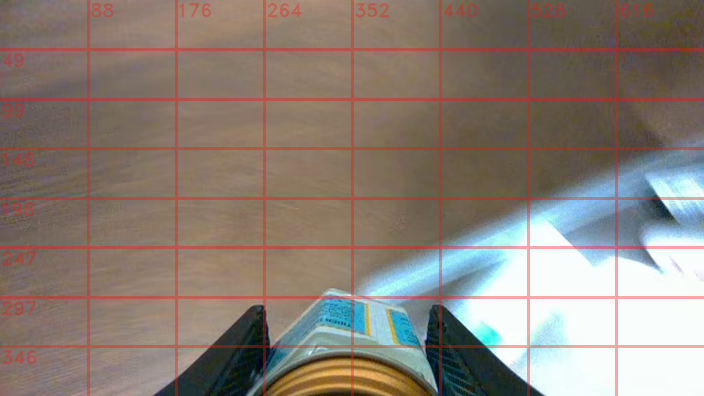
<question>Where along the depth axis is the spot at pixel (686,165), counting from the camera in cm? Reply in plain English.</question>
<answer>That's 30.5 centimeters.</answer>
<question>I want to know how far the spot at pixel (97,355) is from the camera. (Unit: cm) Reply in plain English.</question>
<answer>Looks like 27.7 centimeters.</answer>
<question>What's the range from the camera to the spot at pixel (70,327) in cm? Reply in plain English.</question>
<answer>The camera is 27.9 centimeters from the spot at pixel (70,327).</answer>
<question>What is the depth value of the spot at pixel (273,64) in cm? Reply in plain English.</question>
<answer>It's roughly 30.5 centimeters from the lens.</answer>
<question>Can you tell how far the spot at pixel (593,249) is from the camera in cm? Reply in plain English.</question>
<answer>Maybe 29.6 centimeters.</answer>
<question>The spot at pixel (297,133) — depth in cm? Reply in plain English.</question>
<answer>Around 29.9 centimeters.</answer>
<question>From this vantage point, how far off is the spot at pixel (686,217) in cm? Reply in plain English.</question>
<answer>The spot at pixel (686,217) sits about 28.2 centimeters away.</answer>
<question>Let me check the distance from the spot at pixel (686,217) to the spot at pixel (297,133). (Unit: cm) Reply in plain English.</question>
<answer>They're about 32.1 centimeters apart.</answer>
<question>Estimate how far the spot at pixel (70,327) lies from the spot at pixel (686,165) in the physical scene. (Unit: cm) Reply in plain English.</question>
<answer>About 52.8 centimeters, straight-line.</answer>
